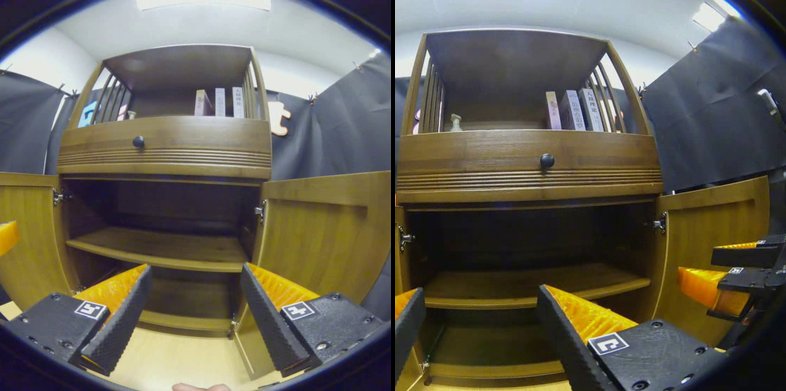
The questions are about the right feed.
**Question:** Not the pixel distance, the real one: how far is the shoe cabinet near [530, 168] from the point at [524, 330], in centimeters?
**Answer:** They're about 60.4 centimeters apart.

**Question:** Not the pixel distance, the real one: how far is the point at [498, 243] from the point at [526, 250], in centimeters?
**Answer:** They're about 9.6 centimeters apart.

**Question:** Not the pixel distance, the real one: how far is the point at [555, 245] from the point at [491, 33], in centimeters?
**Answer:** They're about 78.6 centimeters apart.

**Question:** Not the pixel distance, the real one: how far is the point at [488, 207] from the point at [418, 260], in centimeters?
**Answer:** They're about 22.1 centimeters apart.

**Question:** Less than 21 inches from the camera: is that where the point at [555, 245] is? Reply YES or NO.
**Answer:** NO

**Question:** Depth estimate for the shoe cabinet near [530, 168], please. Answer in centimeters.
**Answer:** It's about 37.4 centimeters away.

